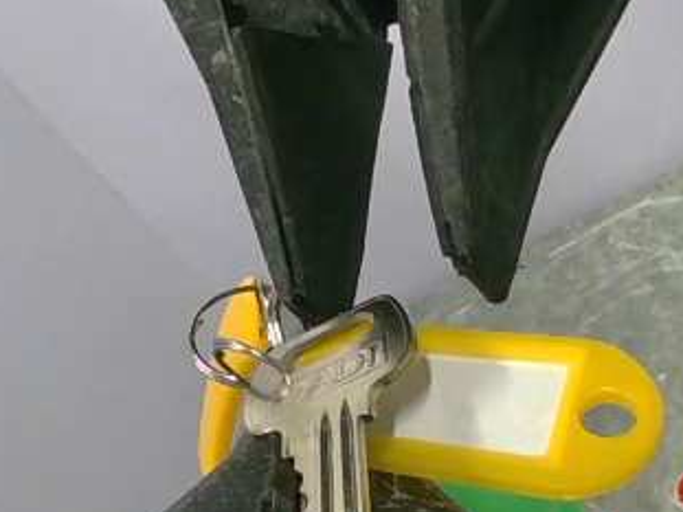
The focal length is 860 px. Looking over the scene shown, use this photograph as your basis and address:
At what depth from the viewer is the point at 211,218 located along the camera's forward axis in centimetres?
96.5

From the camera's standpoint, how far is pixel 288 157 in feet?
0.465

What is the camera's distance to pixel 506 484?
9.7 cm

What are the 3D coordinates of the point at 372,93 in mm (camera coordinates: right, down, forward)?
(6, -32, 175)

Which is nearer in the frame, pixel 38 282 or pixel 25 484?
pixel 25 484

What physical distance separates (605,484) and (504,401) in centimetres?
1.5

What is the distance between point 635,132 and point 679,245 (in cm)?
17.5

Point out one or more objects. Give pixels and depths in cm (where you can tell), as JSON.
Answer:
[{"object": "orange-yellow band", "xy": [216, 425]}, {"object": "silver key", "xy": [334, 429], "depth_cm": 10.4}, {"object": "yellow tag", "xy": [504, 412], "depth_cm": 10.2}, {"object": "thin silvery keyring", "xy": [220, 343]}]

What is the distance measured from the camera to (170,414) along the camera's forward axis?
90.1cm

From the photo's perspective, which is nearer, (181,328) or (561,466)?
(561,466)

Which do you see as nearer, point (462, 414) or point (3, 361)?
point (462, 414)

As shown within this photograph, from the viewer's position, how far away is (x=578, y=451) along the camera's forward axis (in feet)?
0.311

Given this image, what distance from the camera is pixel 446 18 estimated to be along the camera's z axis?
11.7cm

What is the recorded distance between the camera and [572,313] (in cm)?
68.5

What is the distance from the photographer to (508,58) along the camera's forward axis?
12.9 centimetres

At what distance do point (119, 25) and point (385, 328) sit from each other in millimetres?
814

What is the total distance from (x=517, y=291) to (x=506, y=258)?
2.165 ft

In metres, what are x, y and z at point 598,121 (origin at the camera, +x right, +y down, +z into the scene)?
(0.236, -0.123, 0.798)
